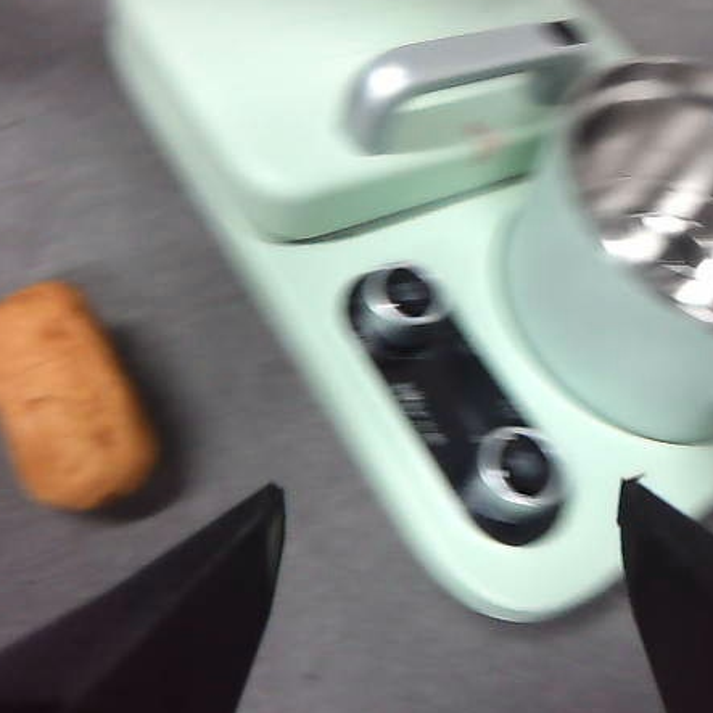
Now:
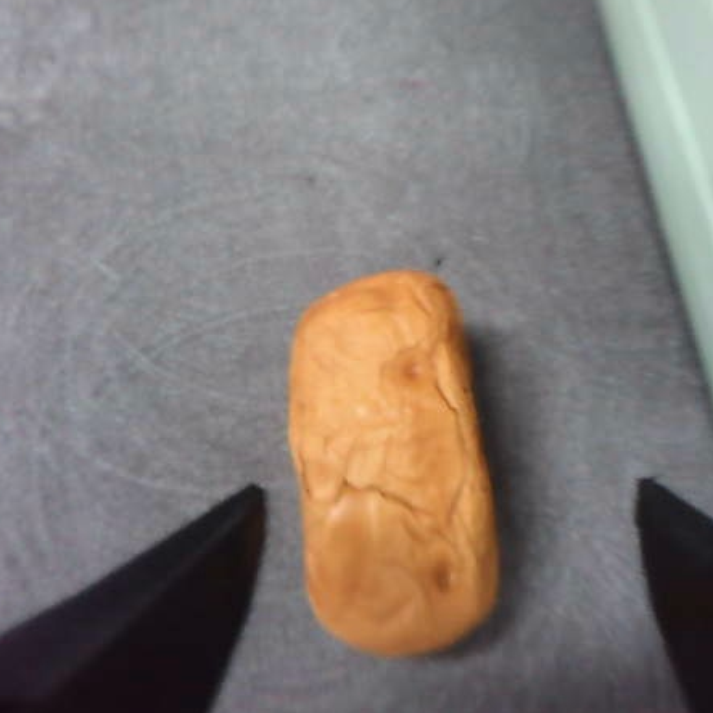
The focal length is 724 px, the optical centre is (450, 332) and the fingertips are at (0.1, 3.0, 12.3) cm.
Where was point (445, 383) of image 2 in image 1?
[79, 331]
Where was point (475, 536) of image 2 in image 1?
[121, 410]
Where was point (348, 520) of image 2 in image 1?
[33, 420]
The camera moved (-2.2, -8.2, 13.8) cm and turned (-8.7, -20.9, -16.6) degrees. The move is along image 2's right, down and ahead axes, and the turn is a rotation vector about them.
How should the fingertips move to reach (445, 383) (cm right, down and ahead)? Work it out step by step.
Same point in image 1: (79, 331)
Lens distortion: small
Without the rotation = (79, 331) rotated by (8.7, 20.9, 16.6) degrees = (393, 165)
Shift in y = 165 − 383 = -218 px
Pixels from centre = 165 − 332 = -167 px
Depth = (focal length × move down − pixels from centre × move ahead) / shift = (724 × (-8.2) − (-167) × 13.8) / (-218) = (-5936.8 − (-2304.6)) / (-218) = -3632.2 / (-218) = 16.7 cm
Right of the camera = (x − centre x) × depth / focal length = (445 − 450) × 16.7 / 724 = -0.1 cm
Down from the camera = (y − centre y) × depth / focal length = (383 − 332) × 16.7 / 724 = 1.2 cm
Offset = (right, down, depth) − fingertips = (-0.1, 1.2, 16.7) − (0.1, 3.0, 12.3) = (-0.2, -1.8, 4.4) cm
If I closed now, would that point be between the fingertips? no
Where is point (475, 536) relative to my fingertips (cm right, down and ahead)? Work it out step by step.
Same point in image 1: (121, 410)
Lens distortion: small
Without the rotation = (121, 410) rotated by (8.7, 20.9, 16.6) degrees = (409, 245)
Shift in y = 245 − 536 = -291 px
Pixels from centre = 245 − 332 = -87 px
Depth = (focal length × move down − pixels from centre × move ahead) / shift = (724 × (-8.2) − (-87) × 13.8) / (-291) = (-5936.8 − (-1200.6)) / (-291) = -4736.2 / (-291) = 16.3 cm
Right of the camera = (x − centre x) × depth / focal length = (475 − 450) × 16.3 / 724 = 0.6 cm
Down from the camera = (y − centre y) × depth / focal length = (536 − 332) × 16.3 / 724 = 4.6 cm
Offset = (right, down, depth) − fingertips = (0.6, 4.6, 16.3) − (0.1, 3.0, 12.3) = (0.5, 1.6, 4.0) cm
If I closed now, would that point be between the fingertips? no
